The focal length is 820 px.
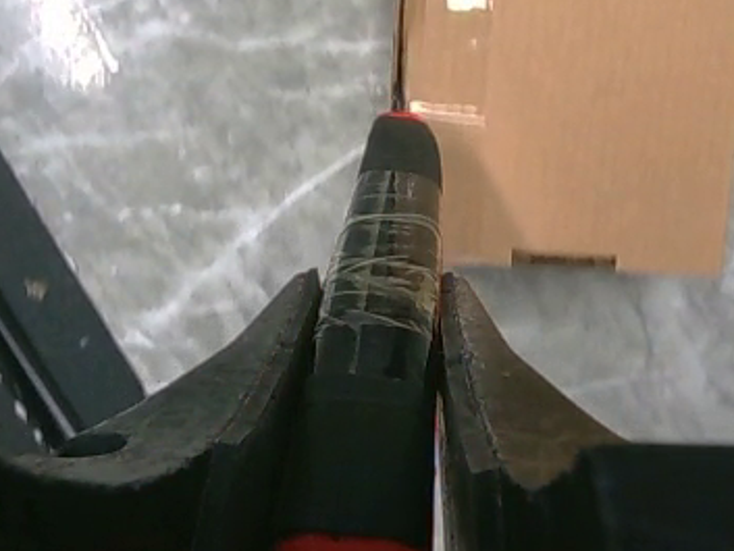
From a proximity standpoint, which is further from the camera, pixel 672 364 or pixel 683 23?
pixel 672 364

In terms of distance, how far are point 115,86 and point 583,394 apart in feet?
0.630

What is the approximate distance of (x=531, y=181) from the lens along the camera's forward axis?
0.224 metres

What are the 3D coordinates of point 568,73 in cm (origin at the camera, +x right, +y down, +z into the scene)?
(5.5, -5.5, 21.7)

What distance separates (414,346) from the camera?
12.0cm

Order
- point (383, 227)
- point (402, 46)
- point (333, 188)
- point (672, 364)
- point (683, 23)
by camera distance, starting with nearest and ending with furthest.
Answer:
point (383, 227) → point (683, 23) → point (402, 46) → point (333, 188) → point (672, 364)

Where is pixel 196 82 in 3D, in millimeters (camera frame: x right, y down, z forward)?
(-55, -62, 261)

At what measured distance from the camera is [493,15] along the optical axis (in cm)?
21.3

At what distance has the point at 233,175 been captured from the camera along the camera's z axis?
0.884ft

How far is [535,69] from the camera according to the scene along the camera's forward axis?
21.6 centimetres

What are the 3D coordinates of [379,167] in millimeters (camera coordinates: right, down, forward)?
(2, -21, 160)

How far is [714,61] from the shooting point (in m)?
0.216

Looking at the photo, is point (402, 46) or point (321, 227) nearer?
point (402, 46)

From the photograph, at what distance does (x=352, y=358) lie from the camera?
11.6 centimetres

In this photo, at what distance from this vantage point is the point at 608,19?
0.213 meters

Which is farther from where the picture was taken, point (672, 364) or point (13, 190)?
point (672, 364)

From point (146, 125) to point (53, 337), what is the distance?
78 millimetres

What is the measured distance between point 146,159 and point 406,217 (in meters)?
0.149

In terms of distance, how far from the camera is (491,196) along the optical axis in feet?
0.740

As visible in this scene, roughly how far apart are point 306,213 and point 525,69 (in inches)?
3.62

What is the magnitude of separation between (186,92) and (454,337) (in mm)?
178

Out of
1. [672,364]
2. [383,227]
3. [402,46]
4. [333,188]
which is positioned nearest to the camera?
[383,227]
